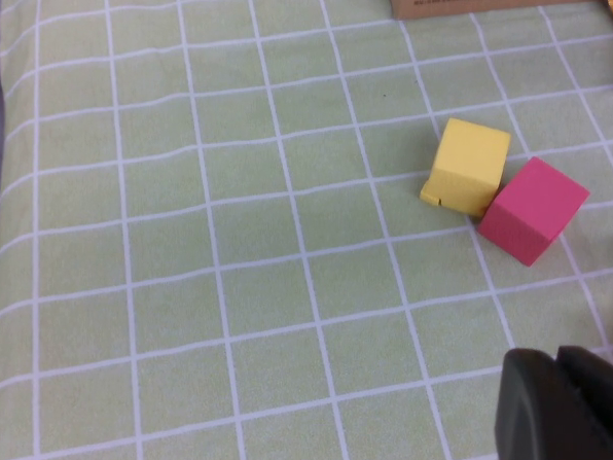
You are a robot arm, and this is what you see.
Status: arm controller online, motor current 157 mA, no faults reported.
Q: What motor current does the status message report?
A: The status message reports a motor current of 157 mA.
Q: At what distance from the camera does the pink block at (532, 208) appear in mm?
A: around 324 mm
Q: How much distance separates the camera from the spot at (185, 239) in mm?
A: around 357 mm
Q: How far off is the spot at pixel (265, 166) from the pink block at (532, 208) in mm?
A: around 155 mm
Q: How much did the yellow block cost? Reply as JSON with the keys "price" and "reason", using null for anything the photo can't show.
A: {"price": null, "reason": "The photo doesn't show what the block cost."}
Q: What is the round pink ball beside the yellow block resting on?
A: The pink object isn't a ball but a block with flat faces, and it's resting on a pale green surface with a grid of lines.
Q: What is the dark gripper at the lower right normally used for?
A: It is normally used for grasping and holding objects so they can be picked up and moved.
